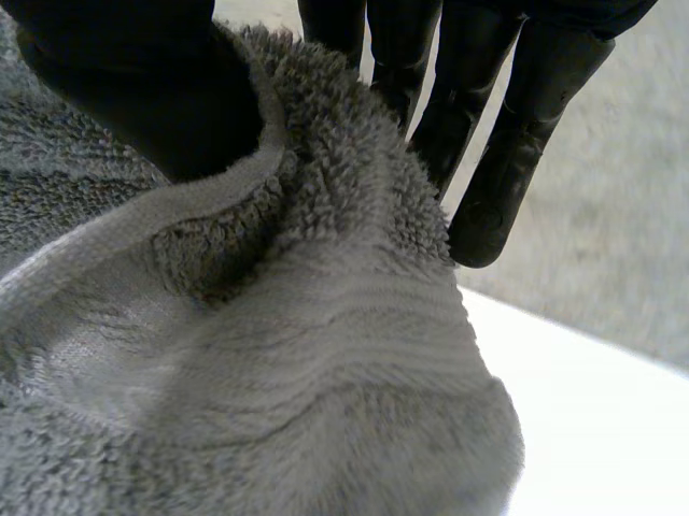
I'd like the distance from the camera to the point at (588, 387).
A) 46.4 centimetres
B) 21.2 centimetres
A)
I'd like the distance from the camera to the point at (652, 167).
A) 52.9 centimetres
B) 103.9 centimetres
A)
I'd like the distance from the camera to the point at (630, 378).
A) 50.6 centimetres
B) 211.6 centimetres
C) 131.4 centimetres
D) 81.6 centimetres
A)
